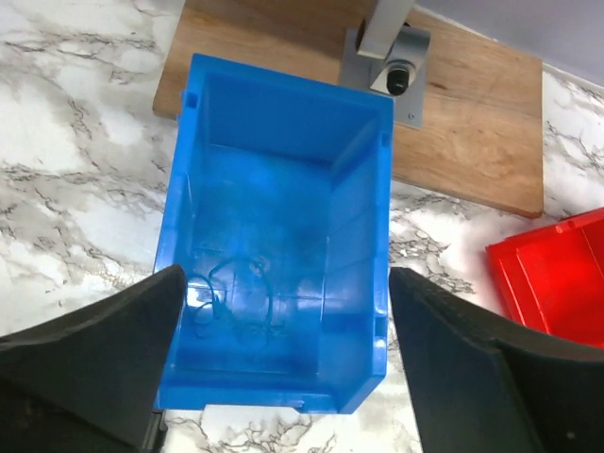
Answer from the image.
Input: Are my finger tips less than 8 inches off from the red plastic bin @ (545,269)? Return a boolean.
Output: false
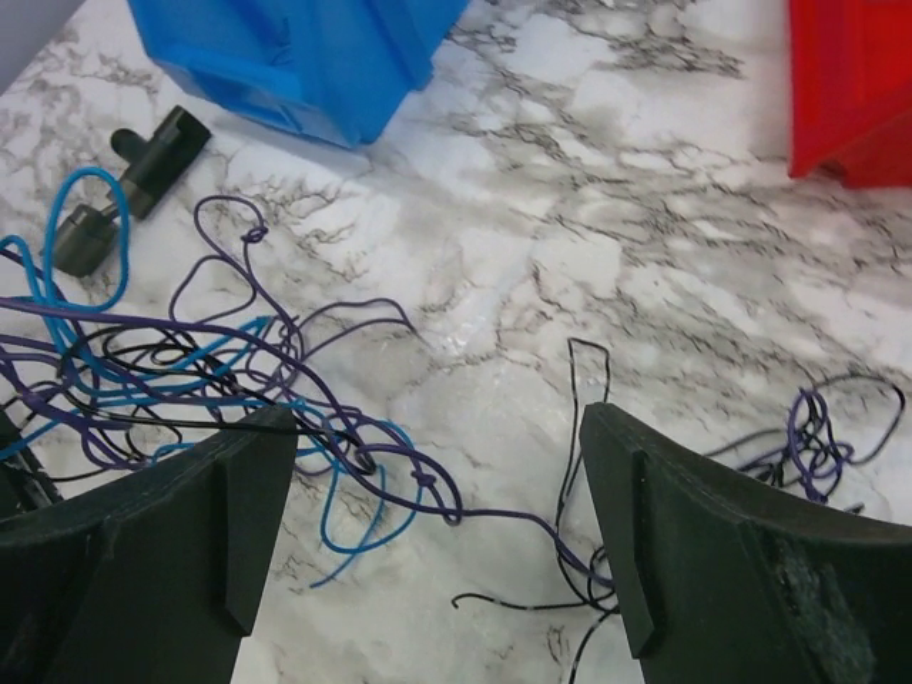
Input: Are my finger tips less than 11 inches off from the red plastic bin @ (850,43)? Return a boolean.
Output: true
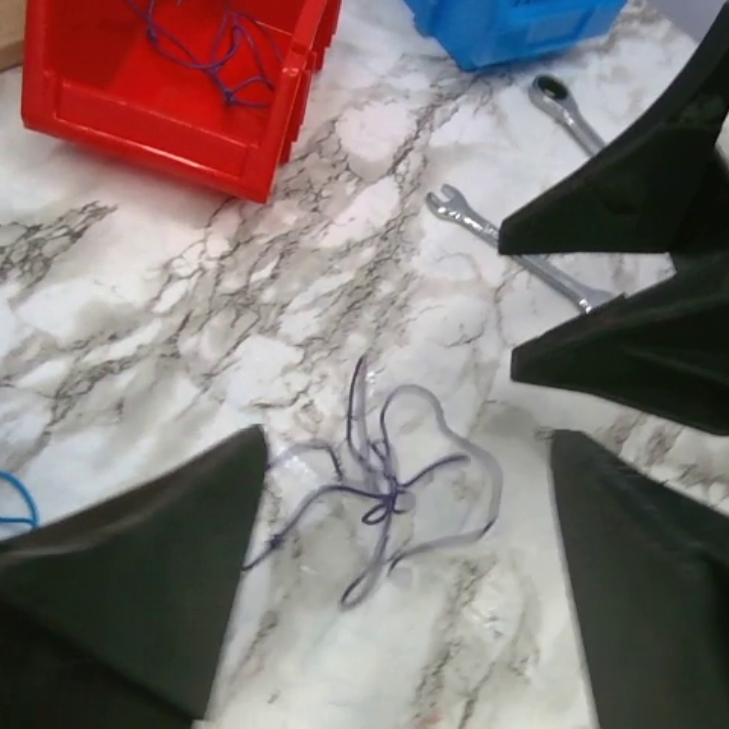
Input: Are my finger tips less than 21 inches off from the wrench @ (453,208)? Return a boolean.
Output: true
